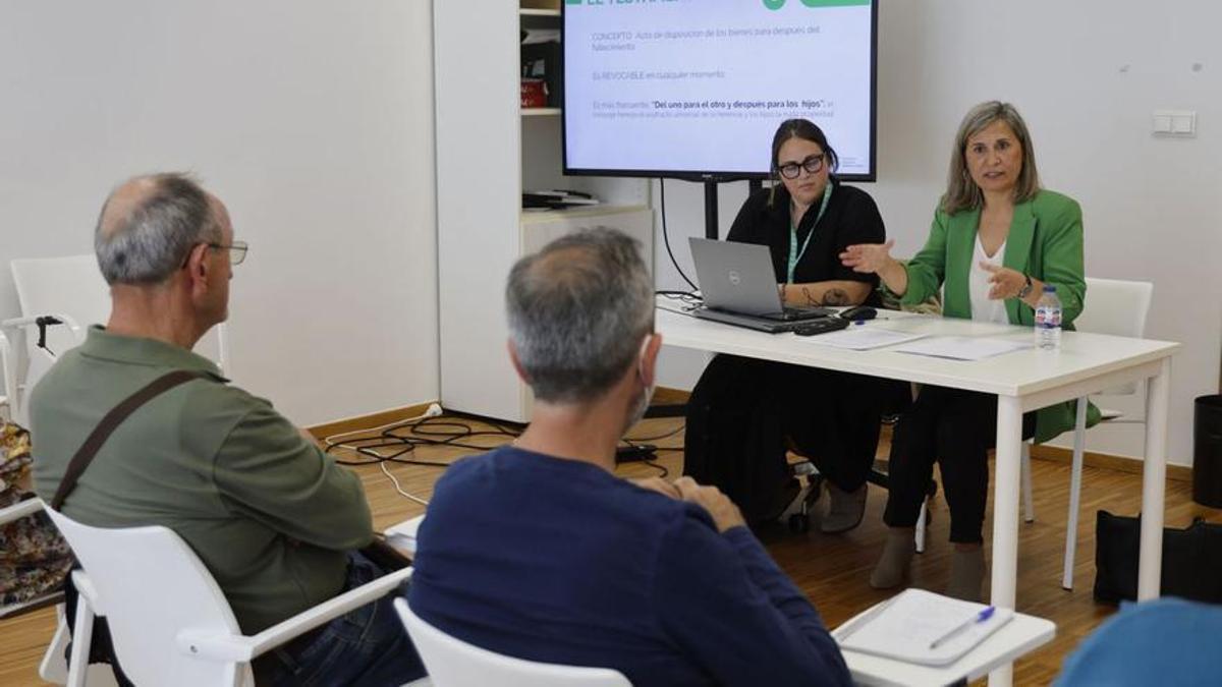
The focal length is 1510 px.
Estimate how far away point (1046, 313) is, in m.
3.635
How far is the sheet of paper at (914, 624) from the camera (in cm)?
198.6
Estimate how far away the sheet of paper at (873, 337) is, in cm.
372.0
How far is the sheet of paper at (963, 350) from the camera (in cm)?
357.2
